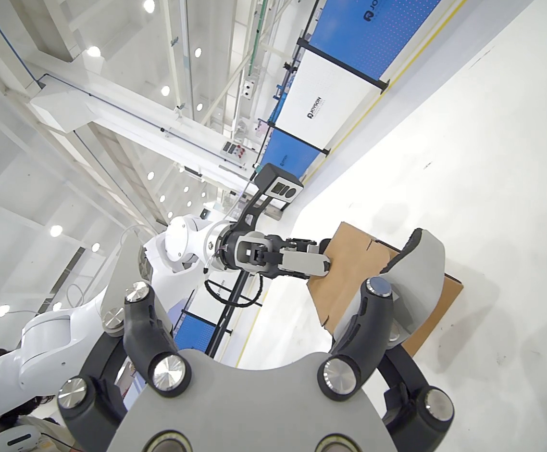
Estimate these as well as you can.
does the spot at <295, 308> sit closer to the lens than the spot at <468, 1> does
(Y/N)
Y
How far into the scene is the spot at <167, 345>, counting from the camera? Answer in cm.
It's roughly 7.0 cm from the lens.
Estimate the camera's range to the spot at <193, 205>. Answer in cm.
Roughly 546.7 cm.
